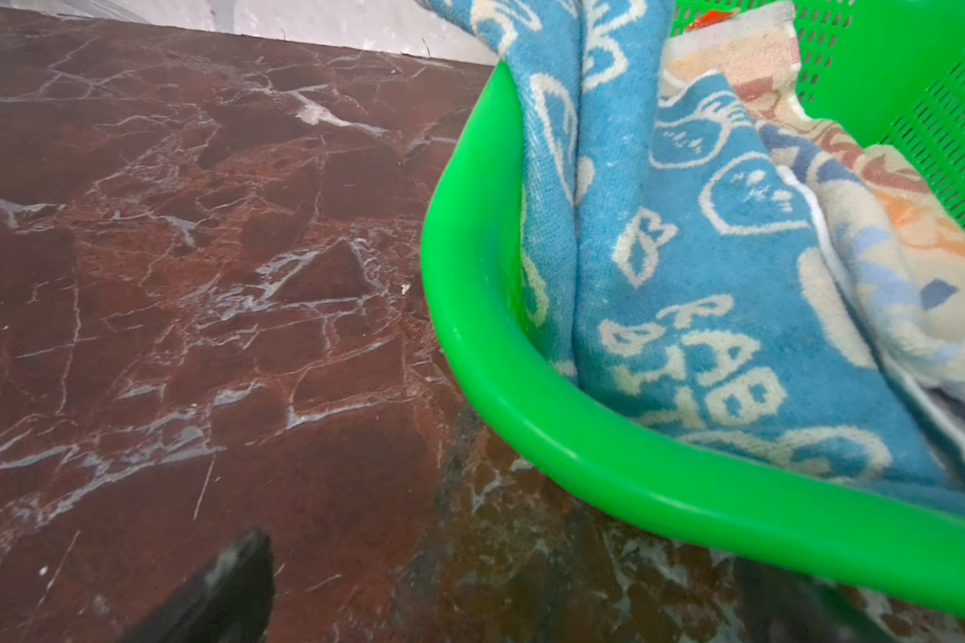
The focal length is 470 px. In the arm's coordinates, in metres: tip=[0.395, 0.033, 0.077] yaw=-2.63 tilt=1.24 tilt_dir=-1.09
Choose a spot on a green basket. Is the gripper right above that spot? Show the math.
Green basket: pixel (941, 73)
Spot straight below the gripper: (478, 626)
Offset right in the picture ≈ 0.279 m
Offset up in the picture ≈ 0.256 m
Picture right, in the arm's axes = (cos(yaw), sin(yaw)) = (cos(-2.63), sin(-2.63)) = (-0.872, -0.490)
Picture up, in the arm's axes = (-sin(yaw), cos(yaw)) = (0.490, -0.872)
Move = offset right × picture right + offset up × picture up = 0.279 × (-0.872, -0.490) + 0.256 × (0.490, -0.872) = (-0.118, -0.360) m
Target = tip + move = (0.395, 0.033) + (-0.118, -0.360) = (0.277, -0.327) m
Distance to move = √((-0.118)² + (-0.360)²) = 0.379 m
Lined up (within 0.02 m)? 0.379 ≥ 0.02, so no
